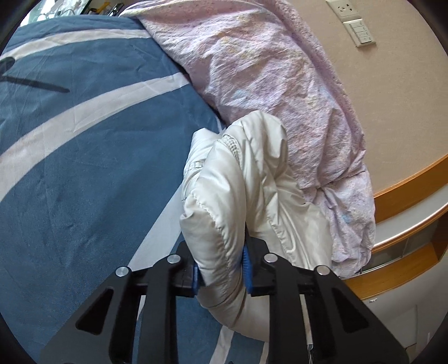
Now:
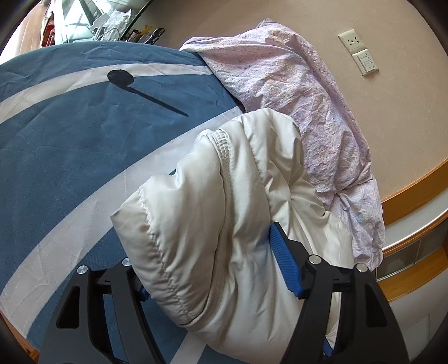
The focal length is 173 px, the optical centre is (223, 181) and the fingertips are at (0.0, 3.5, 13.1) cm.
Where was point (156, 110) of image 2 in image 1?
[22, 95]
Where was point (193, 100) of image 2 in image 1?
[91, 69]
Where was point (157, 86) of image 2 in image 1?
[39, 62]
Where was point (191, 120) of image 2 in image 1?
[71, 95]
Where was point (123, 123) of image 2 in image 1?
out of view
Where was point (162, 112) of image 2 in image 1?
[28, 96]
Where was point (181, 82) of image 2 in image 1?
[85, 49]
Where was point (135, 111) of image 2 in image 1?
out of view
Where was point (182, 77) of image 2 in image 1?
[92, 43]
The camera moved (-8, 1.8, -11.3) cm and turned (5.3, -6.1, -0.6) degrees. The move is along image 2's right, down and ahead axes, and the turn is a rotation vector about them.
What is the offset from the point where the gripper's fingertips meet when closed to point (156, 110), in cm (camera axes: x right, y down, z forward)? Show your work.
In image 1: (22, 95)
Lens distortion: too large to triangulate
Estimated depth ≈ 18.3 cm
Right of the camera ≈ -7.9 cm
Down from the camera ≈ -8.5 cm
Offset = (right, down, depth) − fingertips = (-7.9, -8.5, 18.3) − (0.0, 3.5, 13.1) = (-7.9, -12.0, 5.2) cm
Between the fingers? no
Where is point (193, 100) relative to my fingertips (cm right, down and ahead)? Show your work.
In image 1: (91, 69)
Lens distortion: too large to triangulate
Estimated depth ≈ 25.3 cm
Right of the camera ≈ -4.8 cm
Down from the camera ≈ -13.0 cm
Offset = (right, down, depth) − fingertips = (-4.8, -13.0, 25.3) − (0.0, 3.5, 13.1) = (-4.8, -16.5, 12.2) cm
Between the fingers? no
